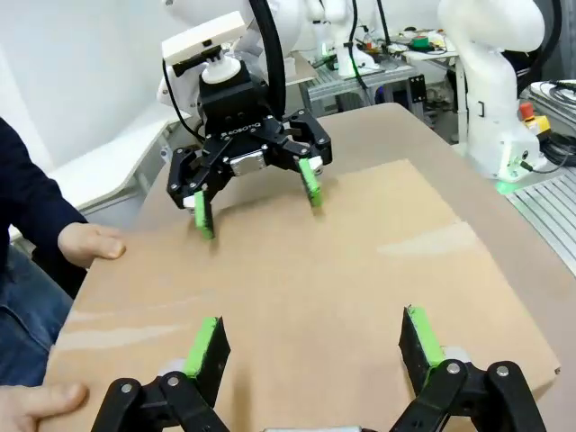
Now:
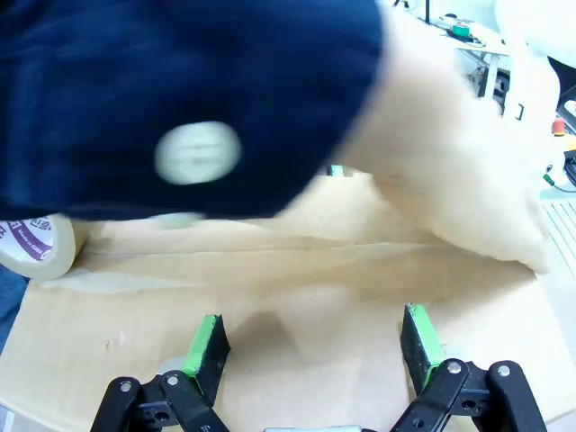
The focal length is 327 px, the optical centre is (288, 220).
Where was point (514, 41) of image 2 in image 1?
[460, 41]
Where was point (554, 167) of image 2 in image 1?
[530, 153]
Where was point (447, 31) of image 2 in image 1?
[408, 45]
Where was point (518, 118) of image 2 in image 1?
[481, 115]
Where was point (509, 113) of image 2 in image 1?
[473, 113]
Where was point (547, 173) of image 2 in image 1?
[524, 160]
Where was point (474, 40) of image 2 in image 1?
[435, 47]
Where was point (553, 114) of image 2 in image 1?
[516, 103]
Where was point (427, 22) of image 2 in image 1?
[387, 41]
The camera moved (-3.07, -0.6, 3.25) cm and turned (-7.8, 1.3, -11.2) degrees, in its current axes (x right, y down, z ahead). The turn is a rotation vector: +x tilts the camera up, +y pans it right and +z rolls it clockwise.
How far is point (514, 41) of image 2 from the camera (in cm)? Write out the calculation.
Same point in image 1: (460, 41)
Lens distortion: too large to triangulate
Depth ≈ 44.5 cm
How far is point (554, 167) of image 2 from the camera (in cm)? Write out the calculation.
Same point in image 1: (530, 153)
Lens distortion: too large to triangulate
Depth ≈ 54.1 cm
